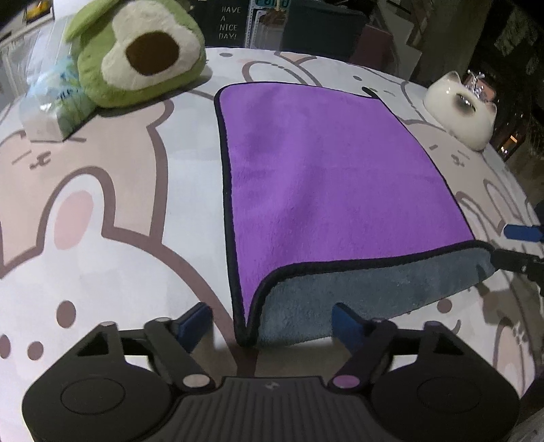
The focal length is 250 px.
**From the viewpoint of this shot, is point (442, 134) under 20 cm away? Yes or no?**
No

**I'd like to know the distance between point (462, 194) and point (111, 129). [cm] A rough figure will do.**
Approx. 47 cm

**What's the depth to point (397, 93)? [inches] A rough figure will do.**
Approx. 16 in

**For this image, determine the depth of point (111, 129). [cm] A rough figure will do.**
Approx. 23 cm

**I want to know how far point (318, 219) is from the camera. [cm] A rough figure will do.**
Approx. 20 cm

